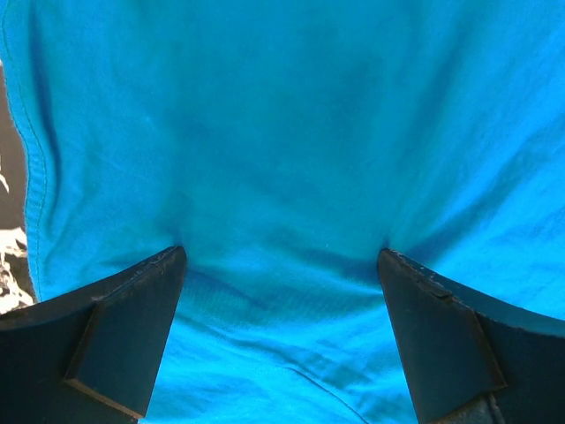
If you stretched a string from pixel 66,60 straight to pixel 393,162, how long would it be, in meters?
From pixel 66,60 to pixel 393,162 it is 0.125 meters.
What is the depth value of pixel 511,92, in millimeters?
Looking through the camera, pixel 511,92 is about 122 millimeters away.
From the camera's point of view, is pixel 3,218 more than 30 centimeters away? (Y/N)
N
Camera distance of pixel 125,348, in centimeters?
From where the picture was taken, pixel 125,348 is about 9.8 centimeters away.
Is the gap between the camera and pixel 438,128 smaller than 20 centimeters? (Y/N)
Y
